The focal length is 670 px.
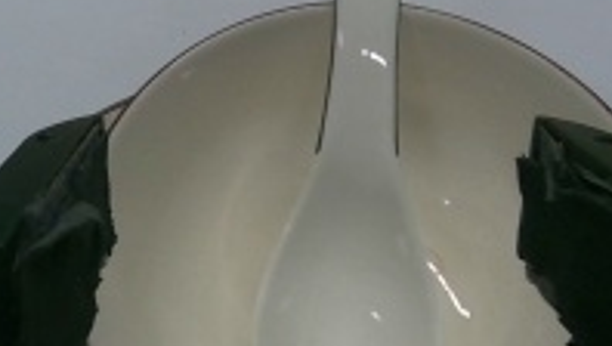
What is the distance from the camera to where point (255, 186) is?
0.544 feet

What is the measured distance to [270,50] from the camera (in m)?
0.155

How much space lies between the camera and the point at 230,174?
0.532 feet

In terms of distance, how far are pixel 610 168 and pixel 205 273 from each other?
0.320 feet

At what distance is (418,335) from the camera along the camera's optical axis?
158 mm

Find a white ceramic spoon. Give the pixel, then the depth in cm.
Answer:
[350,264], 16.1 cm

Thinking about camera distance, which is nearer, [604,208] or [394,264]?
[604,208]

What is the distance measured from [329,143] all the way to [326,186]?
0.010m

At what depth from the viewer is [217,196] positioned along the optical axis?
16.1 centimetres

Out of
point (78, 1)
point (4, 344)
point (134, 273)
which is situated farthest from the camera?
point (78, 1)

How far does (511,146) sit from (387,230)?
34 millimetres

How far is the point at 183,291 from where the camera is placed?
15.2cm

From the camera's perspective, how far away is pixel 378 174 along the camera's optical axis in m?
0.160

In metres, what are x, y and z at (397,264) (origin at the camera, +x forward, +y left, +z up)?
(0.161, -0.021, -0.021)

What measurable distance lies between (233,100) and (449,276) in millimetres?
67

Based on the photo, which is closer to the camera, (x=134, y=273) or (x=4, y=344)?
(x=4, y=344)

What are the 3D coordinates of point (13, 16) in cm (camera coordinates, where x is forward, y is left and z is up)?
(24.6, 11.2, 6.0)

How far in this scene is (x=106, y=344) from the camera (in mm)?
113
